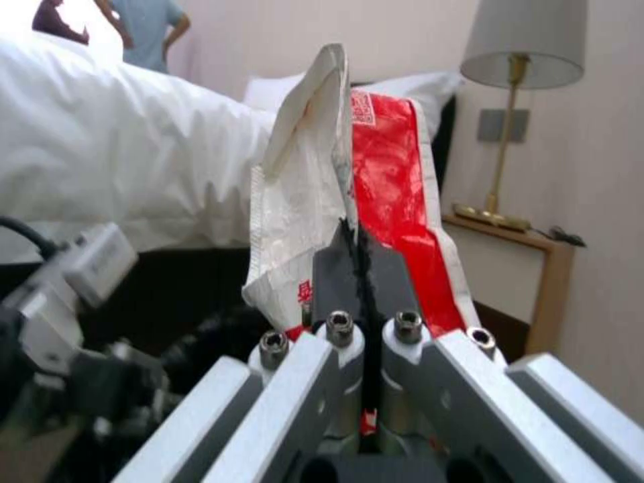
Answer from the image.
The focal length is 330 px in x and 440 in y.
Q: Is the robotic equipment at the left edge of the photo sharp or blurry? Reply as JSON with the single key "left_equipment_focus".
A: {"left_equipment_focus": "blurry"}
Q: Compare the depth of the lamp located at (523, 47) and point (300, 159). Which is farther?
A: the lamp located at (523, 47)
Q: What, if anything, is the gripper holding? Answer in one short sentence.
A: The gripper is holding a crumpled red and white bag or wrapper.
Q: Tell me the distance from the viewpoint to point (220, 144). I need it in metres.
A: around 0.618 meters
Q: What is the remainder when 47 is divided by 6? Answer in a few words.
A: The remainder is 5
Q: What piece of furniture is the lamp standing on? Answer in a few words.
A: A bedside table
